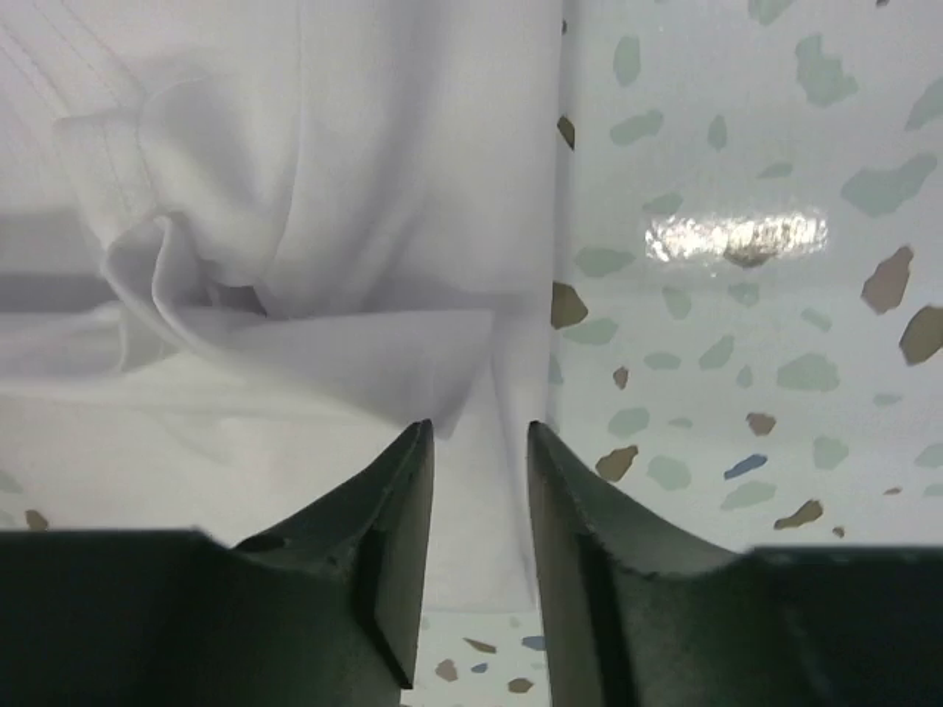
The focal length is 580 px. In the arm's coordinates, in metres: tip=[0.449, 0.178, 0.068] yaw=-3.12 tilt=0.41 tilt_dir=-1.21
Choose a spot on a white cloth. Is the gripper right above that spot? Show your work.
White cloth: at (339, 162)
Going straight down, the gripper lands at: (501, 341)
Gap right in the picture ≈ -0.049 m
Gap up in the picture ≈ 0.057 m
Picture right, in the arm's axes = (cos(yaw), sin(yaw)) = (cos(-3.12), sin(-3.12)) = (-1.000, -0.022)
Picture up, in the arm's axes = (-sin(yaw), cos(yaw)) = (0.022, -1.000)
Move = gap right × picture right + gap up × picture up = -0.049 × (-1.000, -0.022) + 0.057 × (0.022, -1.000) = (0.050, -0.056) m
Goal = tip + move = (0.449, 0.178) + (0.050, -0.056) = (0.499, 0.122) m
Distance to move = √(0.050² + (-0.056)²) = 0.075 m
Lined up (within 0.02 m)? 0.075 ≥ 0.02, so no
